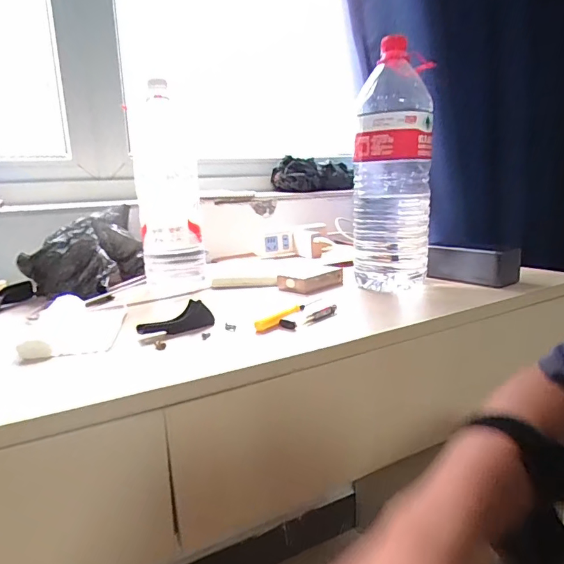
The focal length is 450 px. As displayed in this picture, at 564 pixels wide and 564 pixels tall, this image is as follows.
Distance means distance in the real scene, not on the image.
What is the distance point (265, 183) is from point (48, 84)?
1.593 feet

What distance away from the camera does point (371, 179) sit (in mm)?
605

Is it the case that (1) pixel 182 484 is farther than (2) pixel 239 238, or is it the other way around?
(2) pixel 239 238

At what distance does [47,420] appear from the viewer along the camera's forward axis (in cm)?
33.3

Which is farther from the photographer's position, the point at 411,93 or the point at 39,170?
the point at 39,170

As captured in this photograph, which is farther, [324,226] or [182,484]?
[324,226]

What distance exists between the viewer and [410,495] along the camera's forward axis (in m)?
0.244

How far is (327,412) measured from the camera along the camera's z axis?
45.6 cm

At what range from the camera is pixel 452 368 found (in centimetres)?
51.5

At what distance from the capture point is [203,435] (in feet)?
1.280

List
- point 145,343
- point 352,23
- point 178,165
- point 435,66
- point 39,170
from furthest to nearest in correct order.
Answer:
1. point 352,23
2. point 39,170
3. point 178,165
4. point 435,66
5. point 145,343

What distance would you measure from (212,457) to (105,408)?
105mm

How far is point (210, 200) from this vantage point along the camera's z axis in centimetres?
92.8

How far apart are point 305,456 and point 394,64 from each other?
0.517 m

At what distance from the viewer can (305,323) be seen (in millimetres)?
505

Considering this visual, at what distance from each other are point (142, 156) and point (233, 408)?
42.3cm

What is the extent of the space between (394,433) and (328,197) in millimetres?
675

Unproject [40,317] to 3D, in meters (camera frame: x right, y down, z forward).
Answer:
(-0.299, 0.044, 0.564)

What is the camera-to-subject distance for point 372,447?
48.6 cm

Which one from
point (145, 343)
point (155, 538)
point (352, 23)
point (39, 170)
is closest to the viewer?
point (155, 538)

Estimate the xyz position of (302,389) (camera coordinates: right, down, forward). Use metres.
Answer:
(0.019, 0.101, 0.430)

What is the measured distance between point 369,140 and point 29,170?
0.670m

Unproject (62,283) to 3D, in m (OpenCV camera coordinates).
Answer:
(-0.300, 0.002, 0.621)
